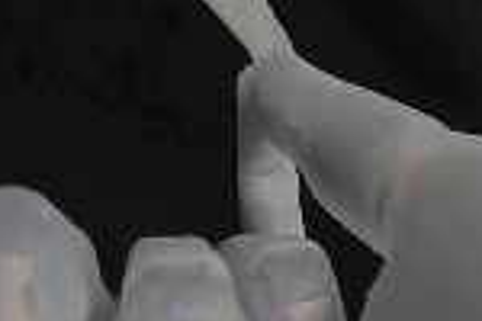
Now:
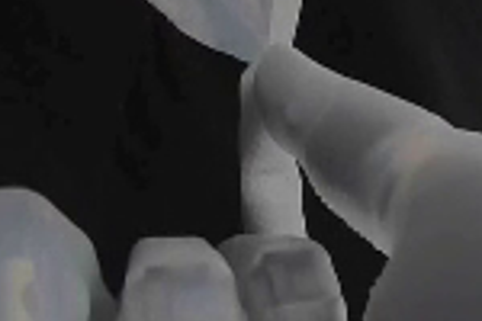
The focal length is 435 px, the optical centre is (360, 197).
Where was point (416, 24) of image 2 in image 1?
out of view
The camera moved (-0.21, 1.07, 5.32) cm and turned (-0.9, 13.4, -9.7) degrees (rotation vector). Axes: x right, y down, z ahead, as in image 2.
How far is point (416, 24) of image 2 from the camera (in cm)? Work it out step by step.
Match in image 1: out of view, so can't triangulate
Estimated depth: about 74.3 cm
